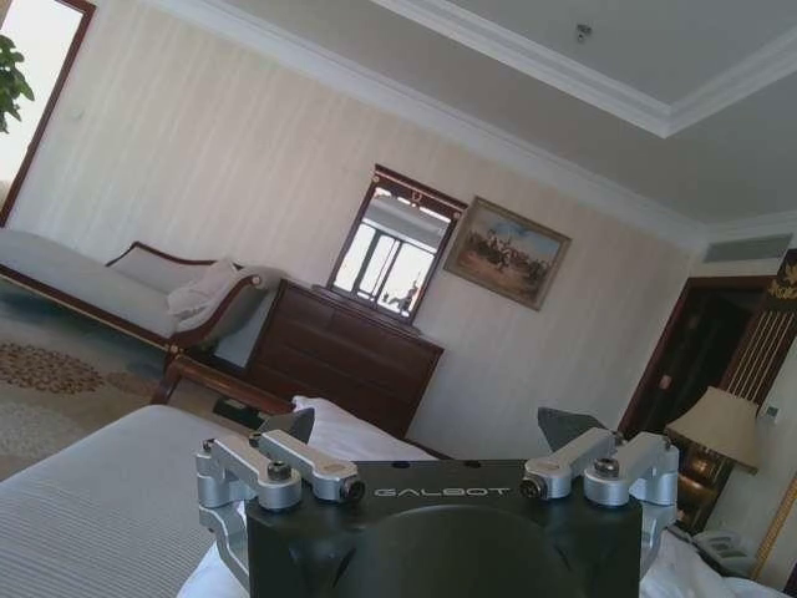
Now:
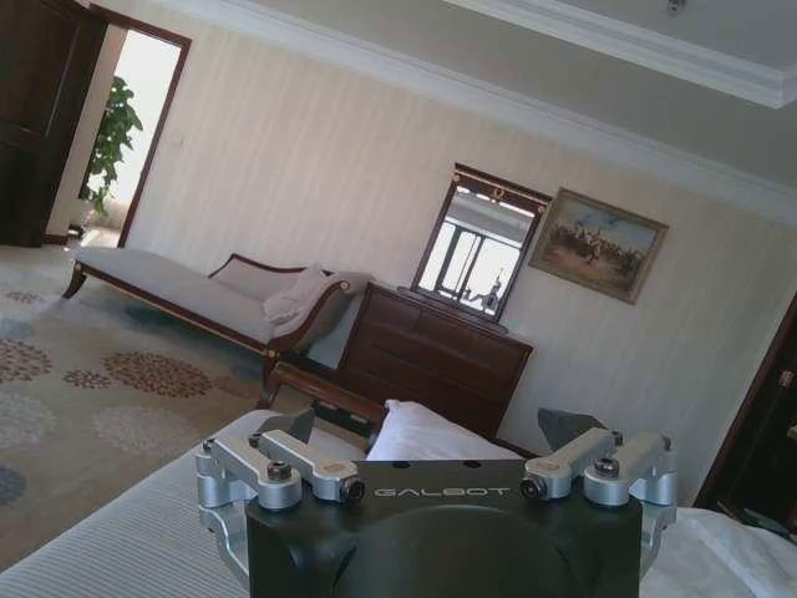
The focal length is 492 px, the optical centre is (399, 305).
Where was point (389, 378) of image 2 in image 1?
[300, 377]
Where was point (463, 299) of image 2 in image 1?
[381, 301]
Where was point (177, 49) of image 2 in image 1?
[78, 14]
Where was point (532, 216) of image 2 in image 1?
[448, 221]
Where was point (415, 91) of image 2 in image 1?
[338, 89]
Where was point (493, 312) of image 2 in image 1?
[408, 314]
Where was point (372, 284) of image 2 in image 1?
[286, 281]
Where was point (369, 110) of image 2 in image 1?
[290, 103]
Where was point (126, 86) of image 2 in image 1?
[14, 48]
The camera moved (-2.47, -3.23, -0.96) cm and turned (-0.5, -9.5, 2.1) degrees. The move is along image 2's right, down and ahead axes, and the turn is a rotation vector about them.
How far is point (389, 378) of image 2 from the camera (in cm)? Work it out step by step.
Same point in image 1: (300, 377)
Lens distortion: small
Without the rotation = (300, 377) rotated by (0.5, 9.5, -2.1) degrees = (385, 373)
Disparity in y = 373 - 378 = -5 px, too small to triangulate
Depth by eye ≈ 331.8 cm
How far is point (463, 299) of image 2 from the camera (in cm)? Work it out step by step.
Same point in image 1: (381, 301)
Lens distortion: small
Without the rotation = (381, 301) rotated by (0.5, 9.5, -2.1) degrees = (463, 296)
Disparity in y = 296 - 299 = -3 px, too small to triangulate
Depth by eye ≈ 366.7 cm
